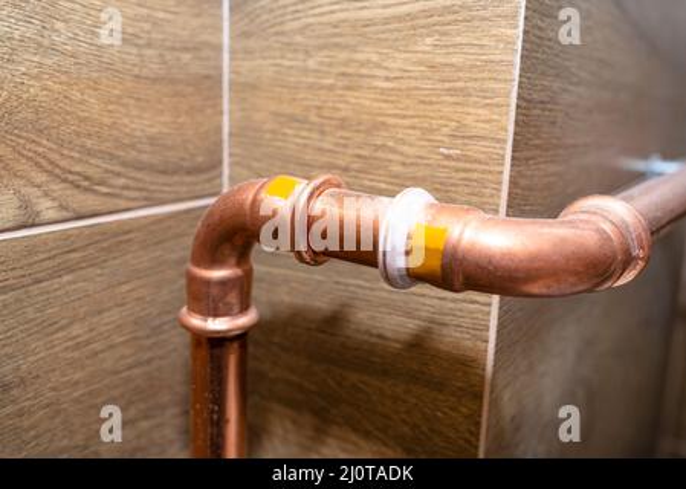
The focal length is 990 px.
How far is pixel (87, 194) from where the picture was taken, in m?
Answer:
0.39
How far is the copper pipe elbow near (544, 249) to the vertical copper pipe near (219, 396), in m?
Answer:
0.15
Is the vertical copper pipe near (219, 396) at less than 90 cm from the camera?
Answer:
Yes
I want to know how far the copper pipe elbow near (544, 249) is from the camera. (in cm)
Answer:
30
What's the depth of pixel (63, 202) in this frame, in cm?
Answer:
38
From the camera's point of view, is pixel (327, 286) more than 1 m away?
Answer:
No
